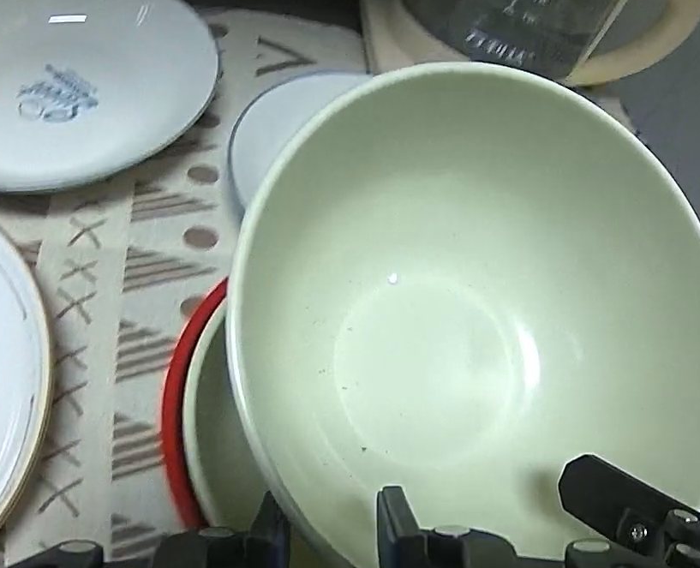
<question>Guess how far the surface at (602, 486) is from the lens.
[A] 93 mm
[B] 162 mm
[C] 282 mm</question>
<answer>B</answer>
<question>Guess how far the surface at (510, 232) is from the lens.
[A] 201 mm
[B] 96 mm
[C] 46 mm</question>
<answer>A</answer>
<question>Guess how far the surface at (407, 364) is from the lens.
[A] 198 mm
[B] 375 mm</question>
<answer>A</answer>
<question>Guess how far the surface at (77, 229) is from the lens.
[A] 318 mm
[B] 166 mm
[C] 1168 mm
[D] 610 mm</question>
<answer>A</answer>
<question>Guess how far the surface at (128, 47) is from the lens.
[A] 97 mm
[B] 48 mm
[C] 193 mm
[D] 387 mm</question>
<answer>D</answer>
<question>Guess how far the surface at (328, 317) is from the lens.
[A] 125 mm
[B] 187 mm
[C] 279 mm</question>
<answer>B</answer>
